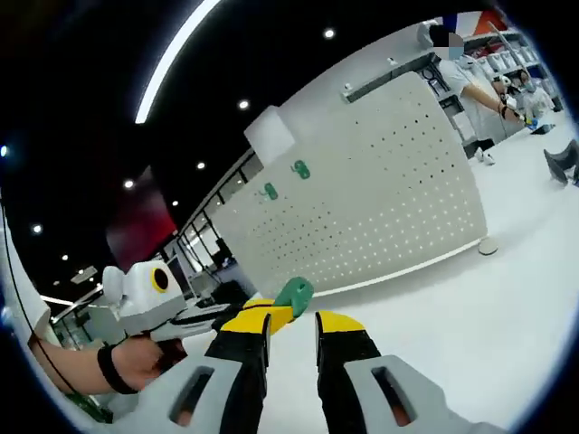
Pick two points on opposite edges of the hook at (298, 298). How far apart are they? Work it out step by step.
Physical span: about 2.7 cm
Edge pixels: (283, 288), (309, 305)
Span in pixels = sqrt((309 - 283)^2 + (305 - 288)^2) = 31 px
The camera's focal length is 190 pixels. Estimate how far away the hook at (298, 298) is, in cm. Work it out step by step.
Distance from the camera = focal length * physical span / span in pixels = 190 * 2.7 / 31 = 16.5 cm
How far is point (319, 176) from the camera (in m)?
0.393
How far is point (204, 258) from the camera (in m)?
5.834
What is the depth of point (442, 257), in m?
0.314
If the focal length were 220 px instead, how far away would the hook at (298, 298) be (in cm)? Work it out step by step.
Distance from the camera = focal length * physical span / span in pixels = 220 * 2.7 / 31 = 19.2 cm
